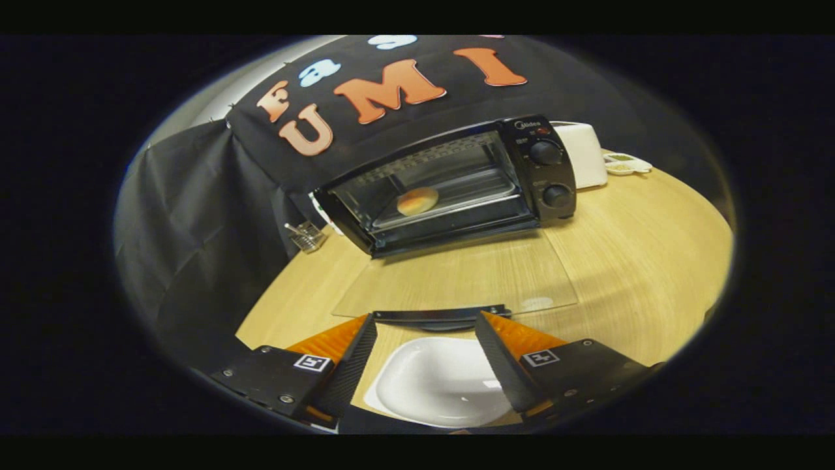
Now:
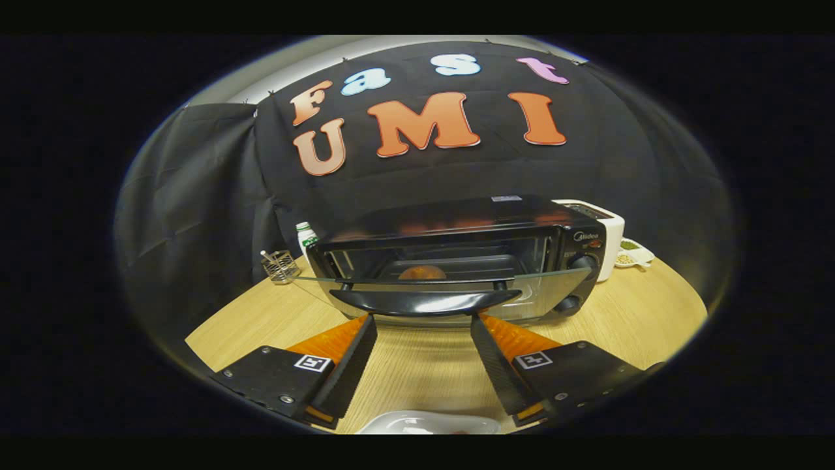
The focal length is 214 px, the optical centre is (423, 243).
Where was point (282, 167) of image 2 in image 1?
[278, 158]
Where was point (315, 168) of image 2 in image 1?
[309, 149]
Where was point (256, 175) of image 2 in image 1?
[258, 171]
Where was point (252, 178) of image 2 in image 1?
[255, 174]
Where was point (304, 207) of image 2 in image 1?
[313, 181]
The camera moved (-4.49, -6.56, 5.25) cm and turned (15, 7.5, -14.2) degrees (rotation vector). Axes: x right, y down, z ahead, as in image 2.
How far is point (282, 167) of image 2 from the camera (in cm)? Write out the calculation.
Same point in image 1: (278, 158)
Lens distortion: too large to triangulate
Estimated depth ~ 95.1 cm
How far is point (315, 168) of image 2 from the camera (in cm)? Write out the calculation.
Same point in image 1: (309, 149)
Lens distortion: too large to triangulate
Estimated depth ~ 91.5 cm
